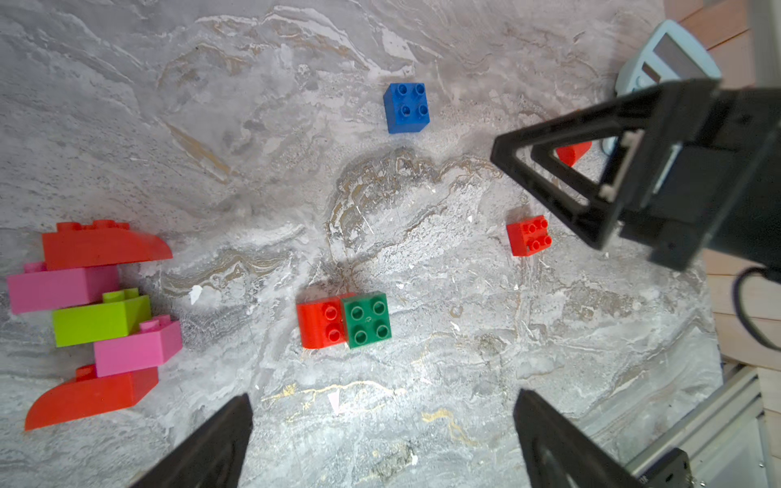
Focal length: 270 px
Where the dark green brick at [367, 319] is the reference, is the small red brick at [529, 234] right or left of it in the photo?
right
Hey, can you tell me if the small red brick at [529, 234] is narrower than 68 millimetres?
yep
quick one: in the image, would the small red brick at [529, 234] go down or up to get to the dark green brick at [367, 319]?
down
